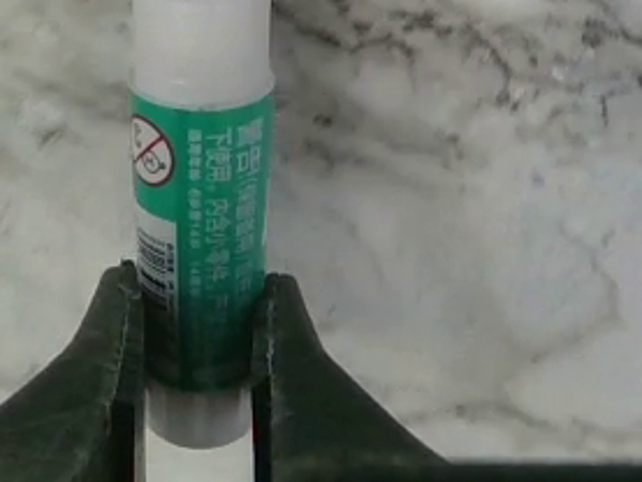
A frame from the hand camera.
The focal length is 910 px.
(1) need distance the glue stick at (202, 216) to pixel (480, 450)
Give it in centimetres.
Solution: 10
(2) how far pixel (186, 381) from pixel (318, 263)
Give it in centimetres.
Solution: 4
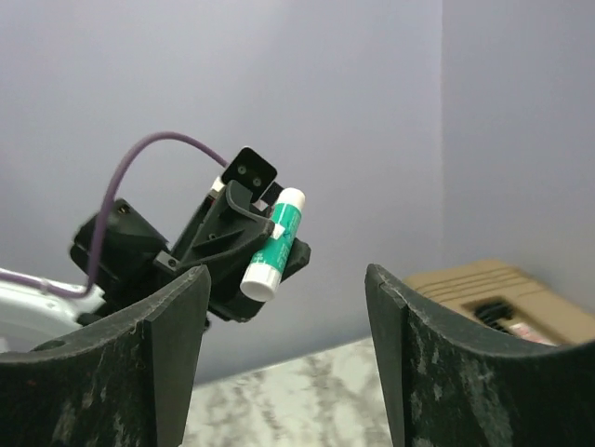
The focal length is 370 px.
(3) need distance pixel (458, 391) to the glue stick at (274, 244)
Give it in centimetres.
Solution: 15
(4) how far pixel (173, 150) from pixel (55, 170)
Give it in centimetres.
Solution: 20
